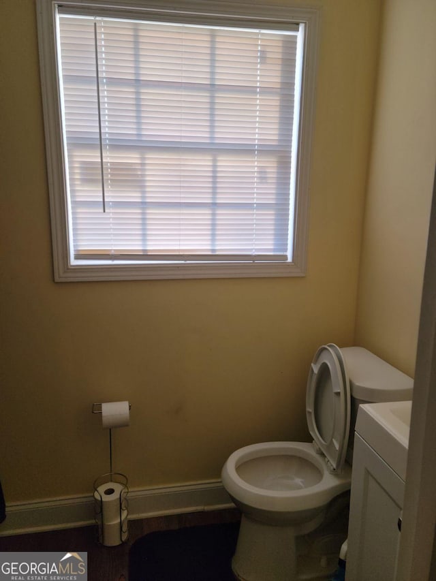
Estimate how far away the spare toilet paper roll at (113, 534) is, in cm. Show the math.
Edges: (101, 534), (128, 534)
True span ≈ 11.5 cm
Span in pixels = 128 - 101 = 27 px
Focal length ≈ 440 px
Depth = focal length * true span / span in pixels = 440 * 11.5 / 27 = 187.4 cm
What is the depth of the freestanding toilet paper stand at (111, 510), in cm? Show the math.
Edges: (110, 472), (111, 547)
True span ≈ 32.9 cm
Span in pixels = sqrt((111 - 110)^2 + (547 - 472)^2) = 75 px
Depth = focal length * true span / span in pixels = 440 * 32.9 / 75 = 193.0 cm
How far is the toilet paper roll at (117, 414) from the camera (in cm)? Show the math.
Edges: (101, 414), (129, 414)
True span ≈ 12.4 cm
Span in pixels = 129 - 101 = 28 px
Depth = focal length * true span / span in pixels = 440 * 12.4 / 28 = 194.9 cm
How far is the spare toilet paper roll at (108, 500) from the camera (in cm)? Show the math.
Edges: (109, 481), (109, 524)
True span ≈ 18.6 cm
Span in pixels = 524 - 481 = 43 px
Depth = focal length * true span / span in pixels = 440 * 18.6 / 43 = 190.3 cm
